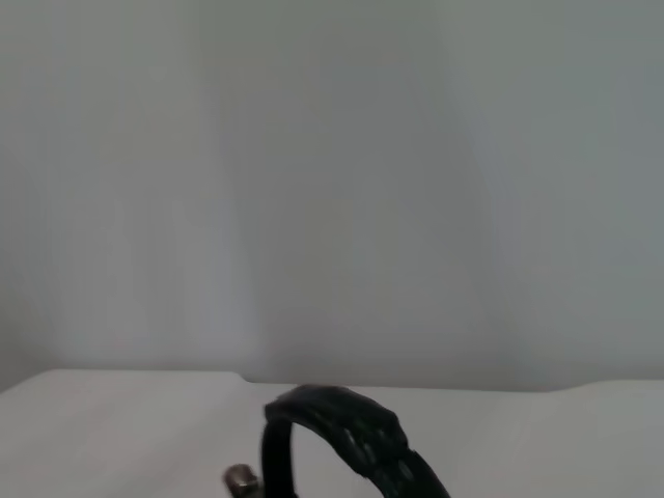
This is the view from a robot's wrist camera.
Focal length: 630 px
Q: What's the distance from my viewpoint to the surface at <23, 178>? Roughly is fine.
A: about 80 centimeters
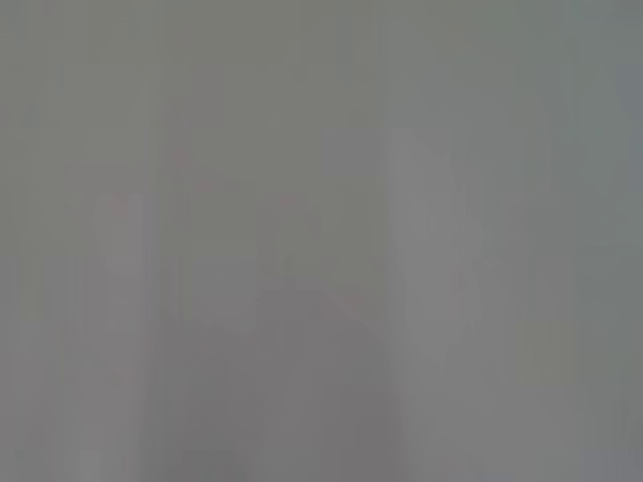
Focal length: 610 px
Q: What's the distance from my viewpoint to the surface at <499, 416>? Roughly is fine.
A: about 45 centimeters
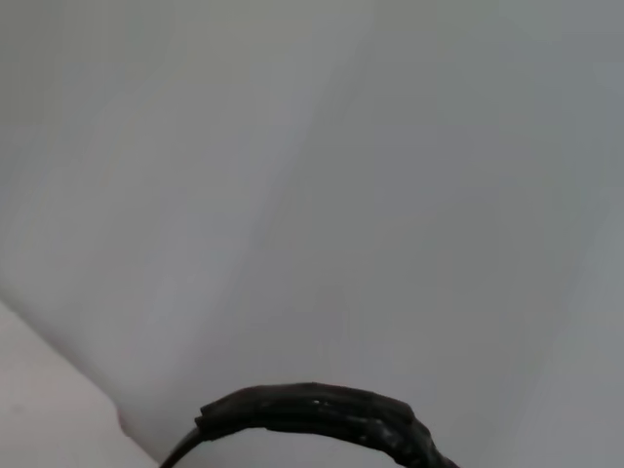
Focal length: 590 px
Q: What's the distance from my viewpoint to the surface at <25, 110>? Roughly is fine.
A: about 70 centimeters
